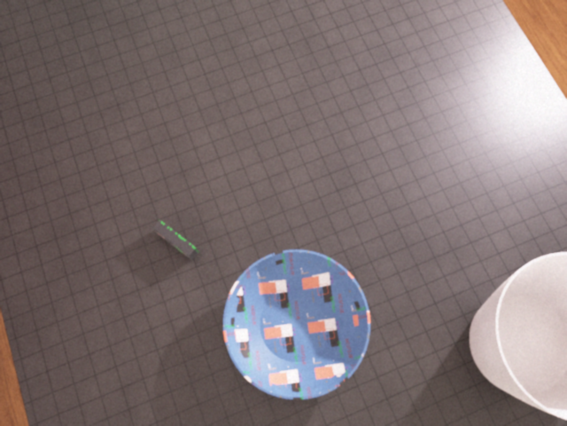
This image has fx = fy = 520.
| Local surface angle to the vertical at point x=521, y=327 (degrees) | 90 |
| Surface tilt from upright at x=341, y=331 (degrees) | 57 |
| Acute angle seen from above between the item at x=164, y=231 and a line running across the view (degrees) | 37 |
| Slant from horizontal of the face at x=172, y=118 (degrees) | 0 |
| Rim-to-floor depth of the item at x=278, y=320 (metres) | 0.037 |
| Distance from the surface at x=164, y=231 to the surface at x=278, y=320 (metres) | 0.181 |
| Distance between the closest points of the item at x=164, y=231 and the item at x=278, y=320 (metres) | 0.073 |
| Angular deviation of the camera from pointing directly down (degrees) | 17 |
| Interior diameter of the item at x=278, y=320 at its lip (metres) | 0.165 |
